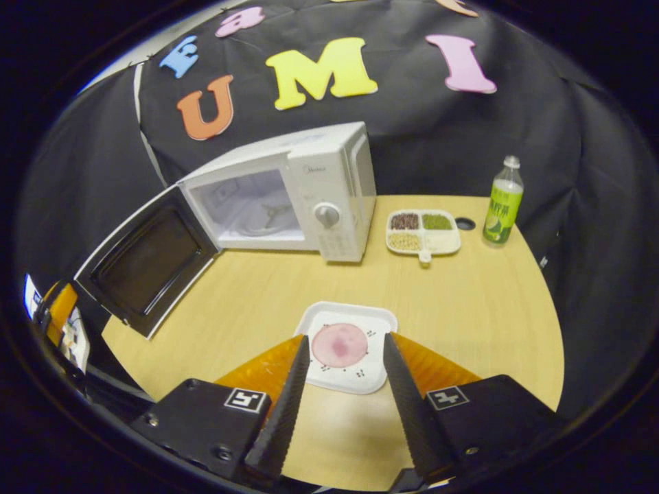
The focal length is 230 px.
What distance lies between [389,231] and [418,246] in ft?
0.271

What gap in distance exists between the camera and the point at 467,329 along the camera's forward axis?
10.17 inches

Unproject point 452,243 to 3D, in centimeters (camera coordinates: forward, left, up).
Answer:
(39.7, -24.9, 1.0)

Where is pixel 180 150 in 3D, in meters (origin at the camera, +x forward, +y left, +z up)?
(0.761, 0.706, 0.520)

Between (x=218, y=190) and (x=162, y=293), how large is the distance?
349mm

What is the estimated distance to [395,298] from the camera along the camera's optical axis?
344 mm

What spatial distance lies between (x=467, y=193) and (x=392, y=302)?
0.561 meters

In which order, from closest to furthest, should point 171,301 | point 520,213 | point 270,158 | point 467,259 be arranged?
point 270,158 → point 467,259 → point 171,301 → point 520,213

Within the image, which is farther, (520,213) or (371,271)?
(520,213)

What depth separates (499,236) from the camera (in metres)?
0.340

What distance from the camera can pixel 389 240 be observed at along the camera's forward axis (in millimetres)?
447

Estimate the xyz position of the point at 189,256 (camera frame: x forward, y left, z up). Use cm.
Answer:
(48.6, 36.6, -2.7)

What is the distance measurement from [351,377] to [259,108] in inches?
34.65

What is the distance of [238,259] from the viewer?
536 millimetres

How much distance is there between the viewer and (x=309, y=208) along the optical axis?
34.9cm

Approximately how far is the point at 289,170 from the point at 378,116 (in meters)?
0.438

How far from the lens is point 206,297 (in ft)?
1.461

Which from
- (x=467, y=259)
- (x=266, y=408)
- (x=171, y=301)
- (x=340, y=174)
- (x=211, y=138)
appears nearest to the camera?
(x=266, y=408)

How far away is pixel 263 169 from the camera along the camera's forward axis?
34.1 centimetres

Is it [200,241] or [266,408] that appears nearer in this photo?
[266,408]

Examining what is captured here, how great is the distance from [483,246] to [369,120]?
0.524 metres

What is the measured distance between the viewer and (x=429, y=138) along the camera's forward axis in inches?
21.45

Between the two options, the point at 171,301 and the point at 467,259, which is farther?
the point at 171,301
